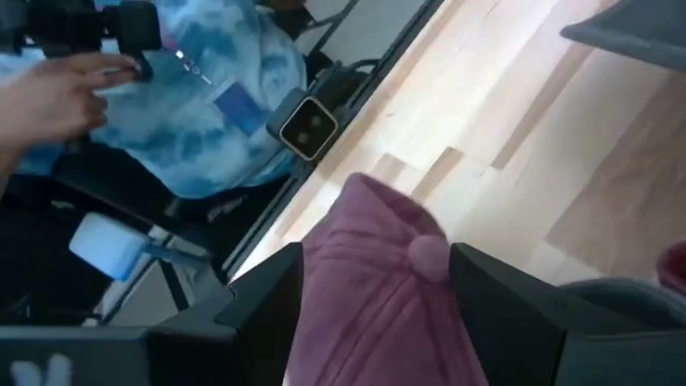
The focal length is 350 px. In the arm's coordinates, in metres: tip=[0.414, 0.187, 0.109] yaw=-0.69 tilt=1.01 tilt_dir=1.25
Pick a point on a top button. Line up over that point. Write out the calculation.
Top button: at (426, 255)
Where the gripper would land: (384, 258)
Gap right in the image ~ 0.013 m
Gap up in the image ~ 0.000 m
Image right, in the arm's axes = (cos(yaw), sin(yaw)) = (cos(-0.69), sin(-0.69)) = (0.771, -0.637)
Image up, in the arm's axes = (-sin(yaw), cos(yaw)) = (0.637, 0.771)
Move = gap right * image right + gap up * image up = 0.013 * (0.771, -0.637) + 0.000 * (0.637, 0.771) = (0.010, -0.008) m
Target = tip + move = (0.414, 0.187) + (0.010, -0.008) = (0.424, 0.179) m
Distance to move = sqrt(0.010**2 + (-0.008)**2) = 0.013 m
Lined up already (within 0.02 m)? 0.013 < 0.02, so yes
